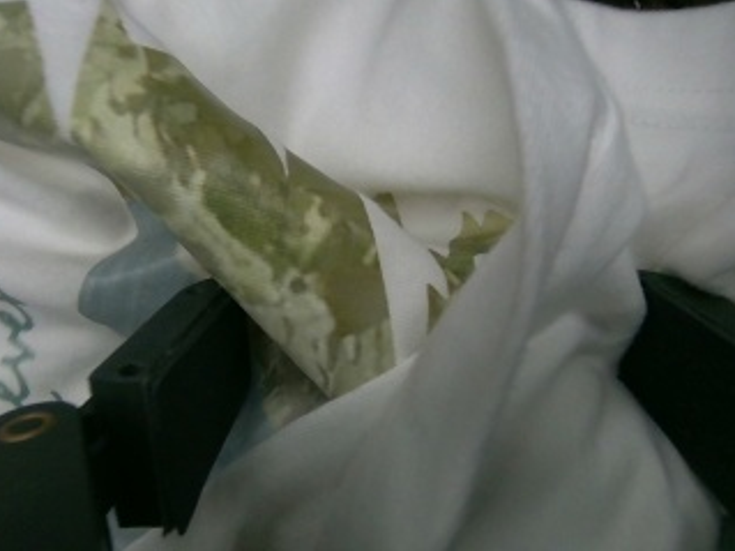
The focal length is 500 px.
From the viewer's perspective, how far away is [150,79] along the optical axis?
8.7cm

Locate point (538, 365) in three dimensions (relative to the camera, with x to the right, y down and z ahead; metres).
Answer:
(0.029, 0.015, 0.083)

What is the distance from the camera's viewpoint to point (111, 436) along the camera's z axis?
69mm

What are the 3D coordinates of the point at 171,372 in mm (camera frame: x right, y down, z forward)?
(-28, 14, 72)

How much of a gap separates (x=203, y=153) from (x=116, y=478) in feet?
0.171

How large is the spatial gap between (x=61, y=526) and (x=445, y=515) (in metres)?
0.048

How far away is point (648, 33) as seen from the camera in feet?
0.336

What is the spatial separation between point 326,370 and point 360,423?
0.035 feet

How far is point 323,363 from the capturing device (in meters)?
0.085

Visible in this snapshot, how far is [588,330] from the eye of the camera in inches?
3.50

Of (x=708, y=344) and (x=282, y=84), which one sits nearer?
(x=708, y=344)

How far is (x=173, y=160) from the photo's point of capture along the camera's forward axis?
0.085 meters

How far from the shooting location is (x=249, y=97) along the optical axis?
0.387 feet

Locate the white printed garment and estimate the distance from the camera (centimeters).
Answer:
(540, 379), 8.2 centimeters

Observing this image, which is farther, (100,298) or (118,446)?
(100,298)

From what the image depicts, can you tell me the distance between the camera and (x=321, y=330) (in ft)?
0.279

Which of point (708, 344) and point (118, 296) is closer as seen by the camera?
point (708, 344)

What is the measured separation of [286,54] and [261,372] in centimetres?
7.4
